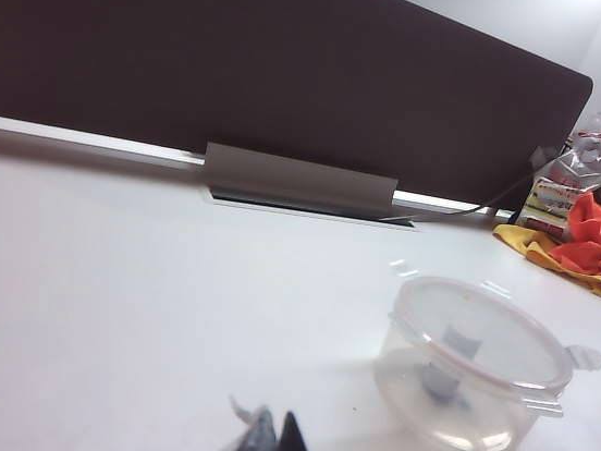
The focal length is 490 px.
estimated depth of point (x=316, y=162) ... 87.9cm
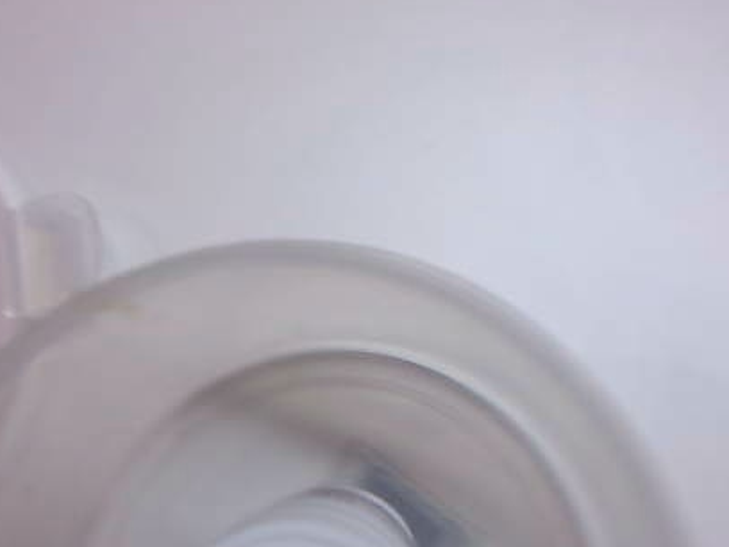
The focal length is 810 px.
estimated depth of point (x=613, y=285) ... 21.7cm
